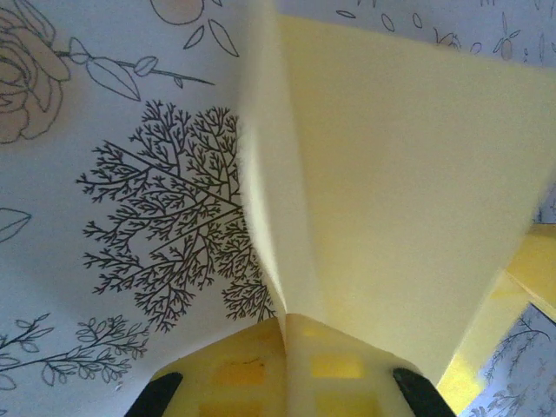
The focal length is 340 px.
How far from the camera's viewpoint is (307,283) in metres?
0.116

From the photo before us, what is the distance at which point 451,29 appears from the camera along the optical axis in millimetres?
132

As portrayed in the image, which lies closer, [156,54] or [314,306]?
[156,54]

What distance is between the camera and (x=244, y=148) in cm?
9.4

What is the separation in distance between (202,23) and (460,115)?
0.116 metres

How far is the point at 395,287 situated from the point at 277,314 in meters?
0.059

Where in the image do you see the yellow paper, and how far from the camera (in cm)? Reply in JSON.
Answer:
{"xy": [408, 191], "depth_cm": 13.5}

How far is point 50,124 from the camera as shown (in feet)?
0.229

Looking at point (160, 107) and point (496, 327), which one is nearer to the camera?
point (160, 107)

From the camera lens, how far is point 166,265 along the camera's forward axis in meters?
0.088

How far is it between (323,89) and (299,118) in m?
0.013

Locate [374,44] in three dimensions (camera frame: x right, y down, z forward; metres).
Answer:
(0.031, -0.055, 0.113)

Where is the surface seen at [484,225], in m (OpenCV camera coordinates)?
(0.103, 0.008, 0.171)

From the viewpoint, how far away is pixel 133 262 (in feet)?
0.274

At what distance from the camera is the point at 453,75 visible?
13.8 cm

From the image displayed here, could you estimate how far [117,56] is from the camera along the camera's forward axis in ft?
0.243

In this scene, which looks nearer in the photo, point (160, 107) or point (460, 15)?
point (160, 107)
